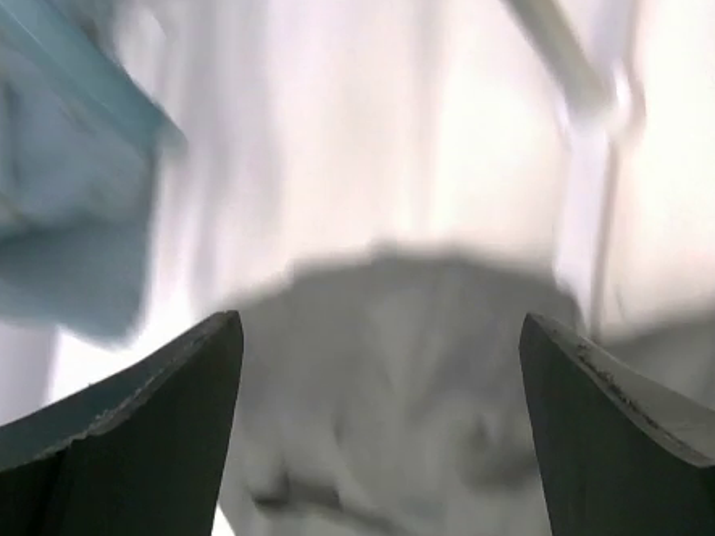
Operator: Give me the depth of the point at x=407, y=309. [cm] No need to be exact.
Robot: about 55 cm
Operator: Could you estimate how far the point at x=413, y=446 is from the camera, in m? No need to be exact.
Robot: about 0.49 m
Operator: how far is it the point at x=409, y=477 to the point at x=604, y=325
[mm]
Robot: about 187 mm
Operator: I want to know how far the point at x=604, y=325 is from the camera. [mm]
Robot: about 461 mm
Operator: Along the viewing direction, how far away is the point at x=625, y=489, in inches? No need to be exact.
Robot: about 3 in
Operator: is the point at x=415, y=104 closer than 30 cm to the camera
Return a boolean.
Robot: false
